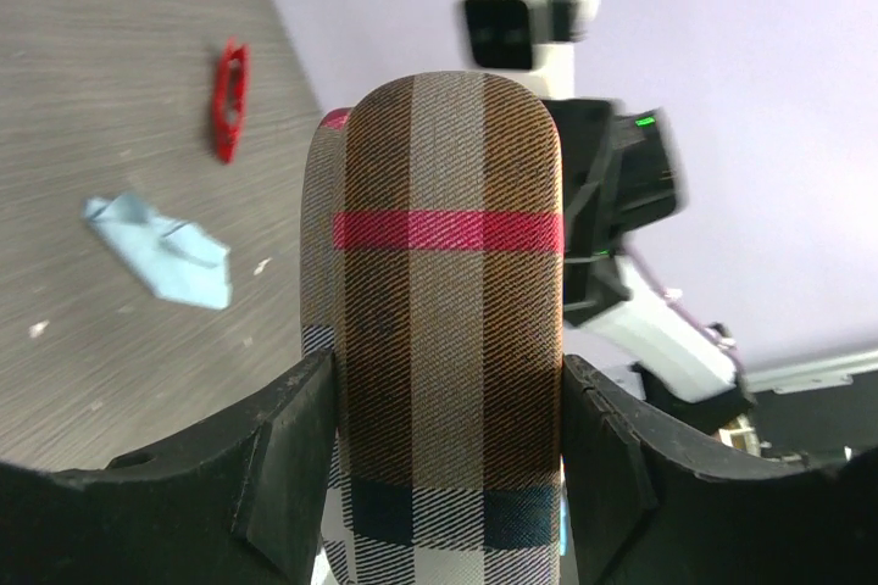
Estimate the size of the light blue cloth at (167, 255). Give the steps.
True size ~ 13.8 cm
Opposite edges: (84, 213), (231, 288)
Apparent size = sqrt((231 - 84)**2 + (288 - 213)**2) = 165 px
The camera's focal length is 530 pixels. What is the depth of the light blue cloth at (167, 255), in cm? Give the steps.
Distance = focal length * true size / apparent size = 530 * 13.8 / 165 = 44.3 cm
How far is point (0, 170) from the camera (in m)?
0.345
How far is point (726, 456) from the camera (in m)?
0.072
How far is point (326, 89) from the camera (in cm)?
77.0
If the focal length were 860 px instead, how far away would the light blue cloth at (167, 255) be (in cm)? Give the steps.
Distance = focal length * true size / apparent size = 860 * 13.8 / 165 = 71.9 cm
